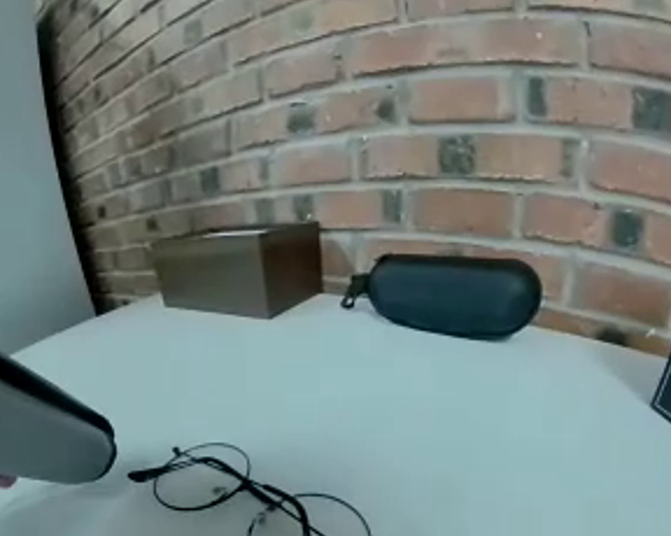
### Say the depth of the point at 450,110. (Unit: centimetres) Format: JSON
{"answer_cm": 38.4}

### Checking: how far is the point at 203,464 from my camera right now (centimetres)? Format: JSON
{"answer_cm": 16.9}

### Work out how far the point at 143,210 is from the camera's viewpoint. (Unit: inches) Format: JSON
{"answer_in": 25.8}

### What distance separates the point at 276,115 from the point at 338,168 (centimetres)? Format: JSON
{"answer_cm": 11.7}

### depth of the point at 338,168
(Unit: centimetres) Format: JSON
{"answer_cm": 45.7}

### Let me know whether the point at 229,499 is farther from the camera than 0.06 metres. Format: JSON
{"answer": true}

